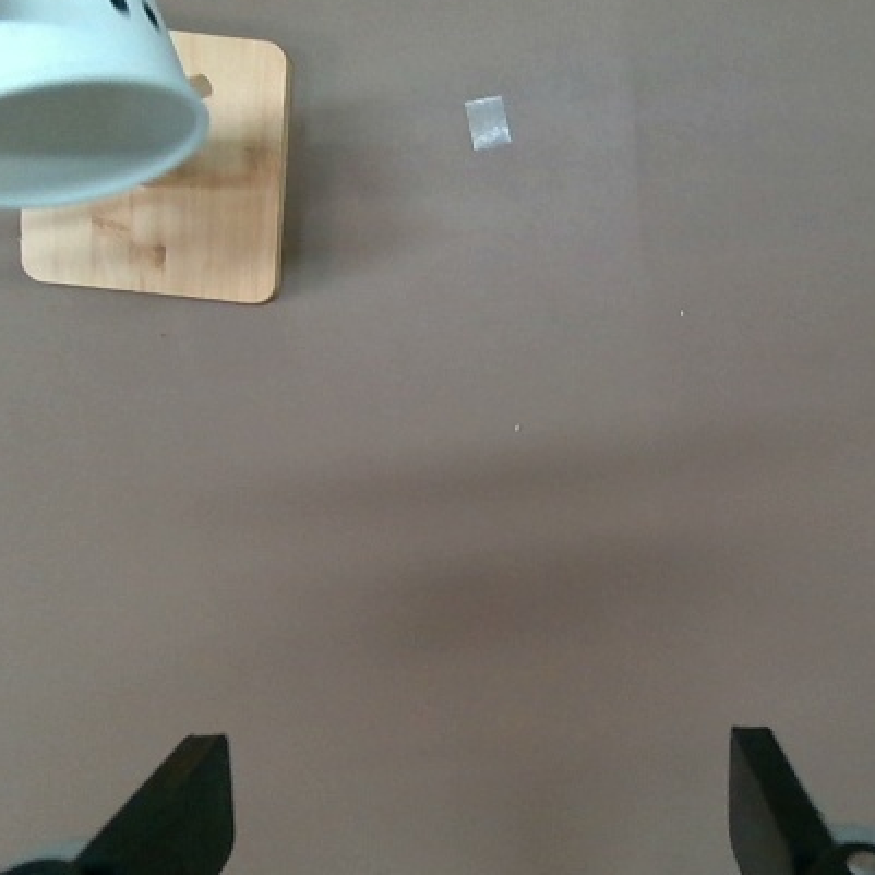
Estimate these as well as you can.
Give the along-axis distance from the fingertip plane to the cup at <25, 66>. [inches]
Around 3.5 inches to go.
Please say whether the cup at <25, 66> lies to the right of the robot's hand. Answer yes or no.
No.
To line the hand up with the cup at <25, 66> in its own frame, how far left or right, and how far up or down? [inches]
It's 5.4 inches left and 6.3 inches up.
